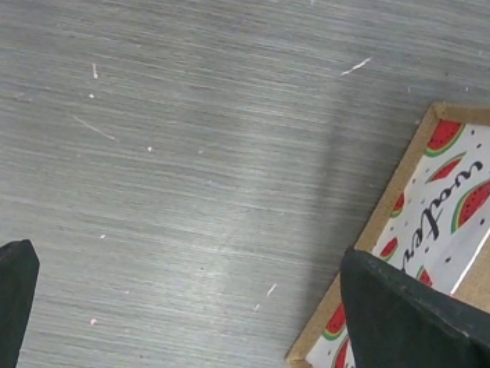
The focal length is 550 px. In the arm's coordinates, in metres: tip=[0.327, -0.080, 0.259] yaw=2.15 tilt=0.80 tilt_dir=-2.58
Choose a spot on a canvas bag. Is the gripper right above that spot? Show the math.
Canvas bag: at (451, 220)
Spot straight below the gripper: (183, 190)
Offset right in the picture ≈ 0.144 m
Offset up in the picture ≈ -0.007 m
Picture right, in the arm's axes = (cos(yaw), sin(yaw)) = (cos(2.15), sin(2.15)) = (-0.547, 0.837)
Picture up, in the arm's axes = (-sin(yaw), cos(yaw)) = (-0.837, -0.547)
Move = offset right × picture right + offset up × picture up = 0.144 × (-0.547, 0.837) + (-0.007) × (-0.837, -0.547) = (-0.073, 0.124) m
Target = tip + move = (0.327, -0.080) + (-0.073, 0.124) = (0.254, 0.044) m
Length of the move = √((-0.073)² + 0.124²) = 0.144 m
Lined up (within 0.02 m)? 0.144 ≥ 0.02, so no
